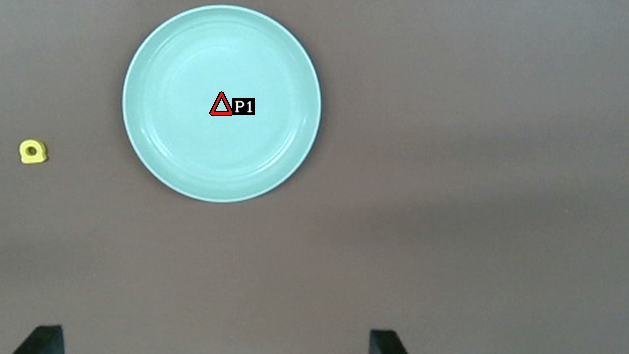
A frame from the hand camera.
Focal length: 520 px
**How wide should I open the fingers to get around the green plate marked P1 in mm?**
199

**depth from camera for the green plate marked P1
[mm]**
541

